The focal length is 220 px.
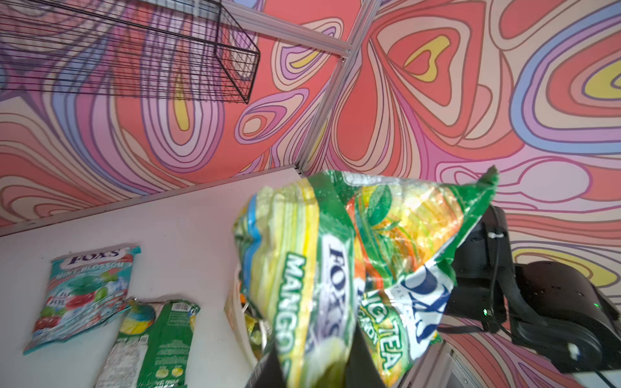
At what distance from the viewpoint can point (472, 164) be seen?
0.519 m

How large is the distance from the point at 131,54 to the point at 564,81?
31.17 inches

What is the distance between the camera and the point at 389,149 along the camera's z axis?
2.183ft

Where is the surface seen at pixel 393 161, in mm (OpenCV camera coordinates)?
(246, -83, 665)

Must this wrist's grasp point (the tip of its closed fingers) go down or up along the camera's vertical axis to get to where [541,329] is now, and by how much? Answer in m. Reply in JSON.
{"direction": "down", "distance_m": 0.067}

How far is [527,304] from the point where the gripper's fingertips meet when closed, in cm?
23.8

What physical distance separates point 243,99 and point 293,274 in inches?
22.43

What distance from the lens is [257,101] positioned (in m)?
0.635

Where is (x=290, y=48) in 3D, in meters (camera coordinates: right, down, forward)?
(-0.059, -0.357, 0.582)

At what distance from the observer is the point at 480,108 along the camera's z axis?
486mm

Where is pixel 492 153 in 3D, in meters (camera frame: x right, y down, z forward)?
(0.405, -0.079, 0.489)

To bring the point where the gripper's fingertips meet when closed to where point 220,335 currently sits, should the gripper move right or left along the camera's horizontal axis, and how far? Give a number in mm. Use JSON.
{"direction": "left", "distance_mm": 196}

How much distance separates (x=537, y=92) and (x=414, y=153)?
256mm

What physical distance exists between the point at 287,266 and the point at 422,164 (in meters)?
0.630

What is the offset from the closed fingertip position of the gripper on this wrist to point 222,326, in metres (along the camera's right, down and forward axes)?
(-0.196, 0.225, 0.377)

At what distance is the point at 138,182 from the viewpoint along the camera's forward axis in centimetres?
57.0

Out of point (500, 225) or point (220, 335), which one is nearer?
point (500, 225)

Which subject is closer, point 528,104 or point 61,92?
point 61,92

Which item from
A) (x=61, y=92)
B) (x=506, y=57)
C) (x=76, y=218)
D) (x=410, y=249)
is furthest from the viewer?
(x=76, y=218)

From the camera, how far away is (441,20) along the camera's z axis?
0.507 m

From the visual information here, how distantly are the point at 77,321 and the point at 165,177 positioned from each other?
1.123 ft

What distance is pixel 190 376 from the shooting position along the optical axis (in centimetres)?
40.5

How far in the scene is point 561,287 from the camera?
8.16 inches

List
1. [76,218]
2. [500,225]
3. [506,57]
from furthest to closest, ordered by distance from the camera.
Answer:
1. [76,218]
2. [506,57]
3. [500,225]

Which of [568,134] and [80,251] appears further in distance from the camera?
[80,251]

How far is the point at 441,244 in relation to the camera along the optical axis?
98 millimetres

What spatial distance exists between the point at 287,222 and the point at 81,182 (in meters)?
0.661
